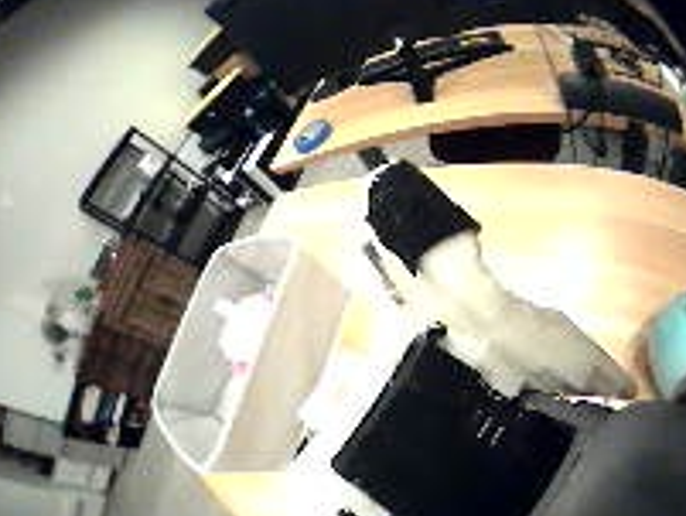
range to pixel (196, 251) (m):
2.5
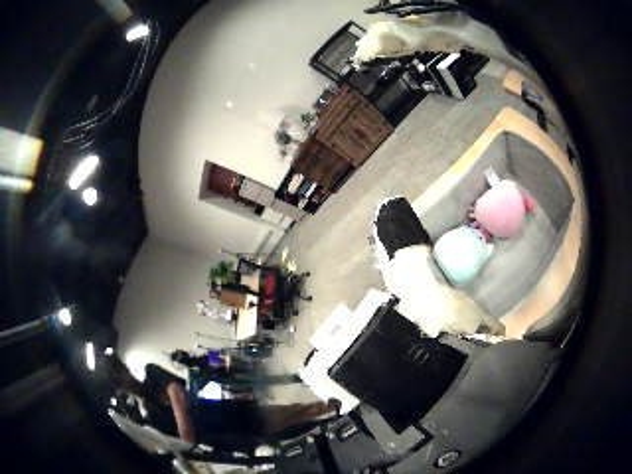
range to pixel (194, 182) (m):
2.4
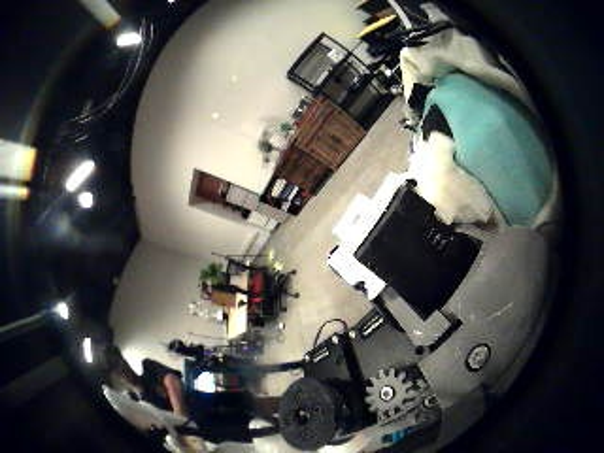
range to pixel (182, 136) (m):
1.8
